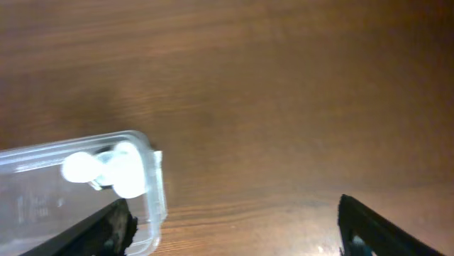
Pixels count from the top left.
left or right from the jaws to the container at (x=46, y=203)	Left.
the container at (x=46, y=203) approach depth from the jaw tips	18 centimetres.
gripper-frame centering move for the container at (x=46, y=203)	Left: 26 centimetres / down: 17 centimetres.
